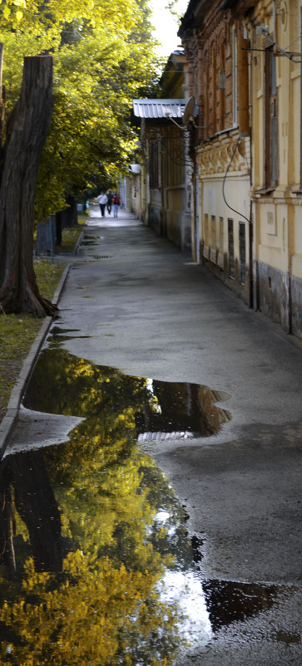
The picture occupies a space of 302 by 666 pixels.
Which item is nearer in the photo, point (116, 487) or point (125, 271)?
point (116, 487)

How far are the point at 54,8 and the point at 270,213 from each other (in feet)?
48.2

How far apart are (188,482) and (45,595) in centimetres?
203

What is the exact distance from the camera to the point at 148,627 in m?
4.02

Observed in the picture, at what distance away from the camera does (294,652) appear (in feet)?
12.5

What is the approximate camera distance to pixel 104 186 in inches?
1519

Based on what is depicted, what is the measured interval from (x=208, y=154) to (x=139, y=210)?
118 ft

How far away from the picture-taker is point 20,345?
37.9 feet

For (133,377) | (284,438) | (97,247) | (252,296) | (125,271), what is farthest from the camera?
(97,247)

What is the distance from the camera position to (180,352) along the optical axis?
445 inches

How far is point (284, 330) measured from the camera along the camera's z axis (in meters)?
12.7

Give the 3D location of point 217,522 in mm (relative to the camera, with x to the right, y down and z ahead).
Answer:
(407, 1162, 5426)

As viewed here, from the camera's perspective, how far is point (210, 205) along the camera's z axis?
21531 mm

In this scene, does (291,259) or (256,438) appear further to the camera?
(291,259)

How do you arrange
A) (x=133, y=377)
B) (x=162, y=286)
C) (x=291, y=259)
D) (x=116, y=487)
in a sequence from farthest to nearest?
1. (x=162, y=286)
2. (x=291, y=259)
3. (x=133, y=377)
4. (x=116, y=487)

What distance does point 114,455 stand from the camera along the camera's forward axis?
691cm

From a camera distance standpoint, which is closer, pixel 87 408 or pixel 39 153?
pixel 87 408

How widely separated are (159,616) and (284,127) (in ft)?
31.4

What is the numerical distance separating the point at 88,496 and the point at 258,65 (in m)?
10.5

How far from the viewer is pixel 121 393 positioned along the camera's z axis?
912cm

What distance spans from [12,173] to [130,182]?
2304 inches

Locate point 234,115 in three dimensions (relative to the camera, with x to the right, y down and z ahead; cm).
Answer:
(171, -446, 1820)

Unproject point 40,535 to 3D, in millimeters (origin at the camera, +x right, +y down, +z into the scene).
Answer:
(-653, 1196, 5242)
